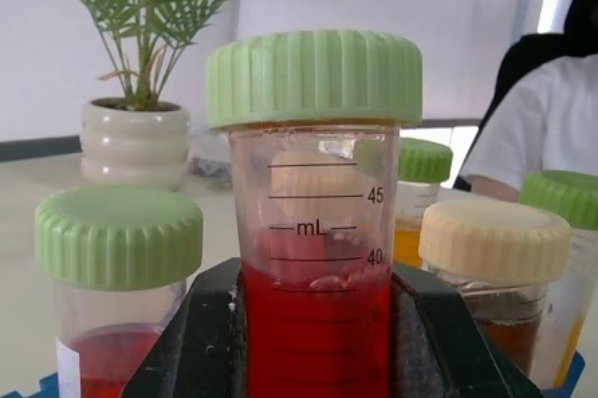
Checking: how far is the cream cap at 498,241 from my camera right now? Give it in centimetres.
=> Depth: 12.7 centimetres.
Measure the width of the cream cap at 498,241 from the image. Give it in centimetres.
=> My estimate is 3.7 centimetres.
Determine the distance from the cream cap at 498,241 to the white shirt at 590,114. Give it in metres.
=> Estimated: 0.855 metres.
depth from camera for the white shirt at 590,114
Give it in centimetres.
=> The camera is 82.1 centimetres from the white shirt at 590,114.
